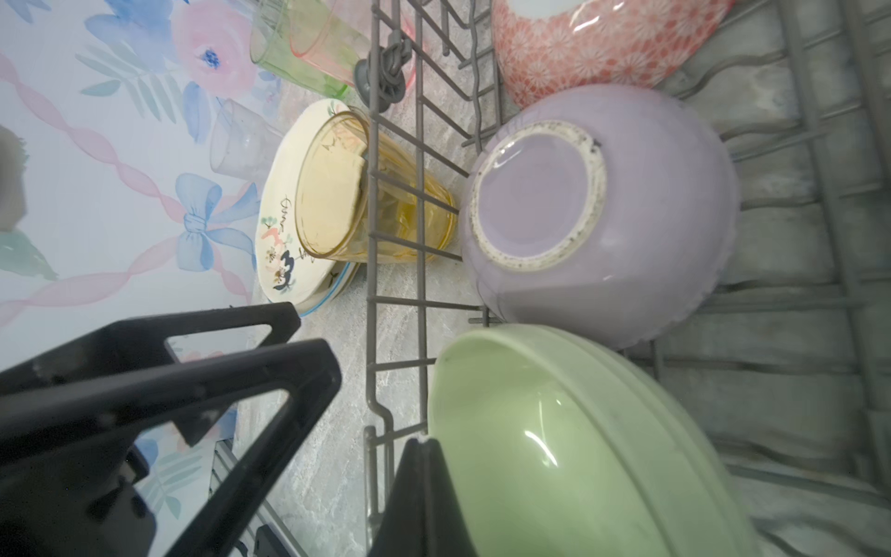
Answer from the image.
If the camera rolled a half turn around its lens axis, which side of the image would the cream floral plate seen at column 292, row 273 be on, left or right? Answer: Right
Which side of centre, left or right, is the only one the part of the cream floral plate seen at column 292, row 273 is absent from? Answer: Right
